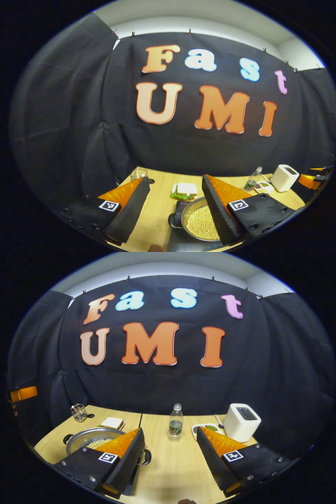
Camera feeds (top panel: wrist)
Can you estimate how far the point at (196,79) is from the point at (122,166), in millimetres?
Approx. 941 millimetres.
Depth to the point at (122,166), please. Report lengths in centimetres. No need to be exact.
Approx. 85 centimetres.
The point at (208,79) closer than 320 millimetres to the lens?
No.
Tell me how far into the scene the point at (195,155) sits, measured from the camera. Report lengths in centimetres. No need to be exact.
Approx. 72 centimetres.
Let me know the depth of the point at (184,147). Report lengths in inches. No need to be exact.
Approx. 28 inches.
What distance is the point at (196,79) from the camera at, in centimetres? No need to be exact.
Approx. 61 centimetres.
